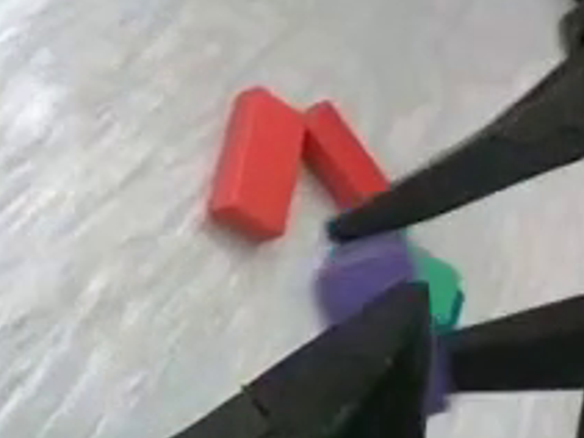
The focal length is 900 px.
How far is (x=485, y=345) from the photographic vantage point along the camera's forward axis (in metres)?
0.170

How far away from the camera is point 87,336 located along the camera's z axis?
0.328 metres

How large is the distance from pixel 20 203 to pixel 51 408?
68 millimetres

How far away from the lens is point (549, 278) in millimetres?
557

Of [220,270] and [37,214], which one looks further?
[220,270]

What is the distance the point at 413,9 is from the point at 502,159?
377 mm

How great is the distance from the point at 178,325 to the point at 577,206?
1.157 ft

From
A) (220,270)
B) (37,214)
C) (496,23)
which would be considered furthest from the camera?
(496,23)

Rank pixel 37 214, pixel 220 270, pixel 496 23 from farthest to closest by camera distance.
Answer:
pixel 496 23 → pixel 220 270 → pixel 37 214

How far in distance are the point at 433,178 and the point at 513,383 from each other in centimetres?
4.2

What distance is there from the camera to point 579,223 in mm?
604

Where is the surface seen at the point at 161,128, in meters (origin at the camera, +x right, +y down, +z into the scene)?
(-0.049, -0.036, 0.371)

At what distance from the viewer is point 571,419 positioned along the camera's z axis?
1.738 feet

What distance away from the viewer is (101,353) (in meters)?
0.329

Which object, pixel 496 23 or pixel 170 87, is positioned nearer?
pixel 170 87

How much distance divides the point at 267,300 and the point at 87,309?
0.081 metres

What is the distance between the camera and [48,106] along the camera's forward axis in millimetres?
338

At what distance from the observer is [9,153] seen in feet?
1.063

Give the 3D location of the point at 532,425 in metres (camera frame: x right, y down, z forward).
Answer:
(0.137, 0.118, 0.500)

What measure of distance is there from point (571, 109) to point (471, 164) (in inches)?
0.85

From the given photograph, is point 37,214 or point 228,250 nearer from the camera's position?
point 37,214

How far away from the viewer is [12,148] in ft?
1.067

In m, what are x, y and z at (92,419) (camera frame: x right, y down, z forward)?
(-0.063, 0.066, 0.321)
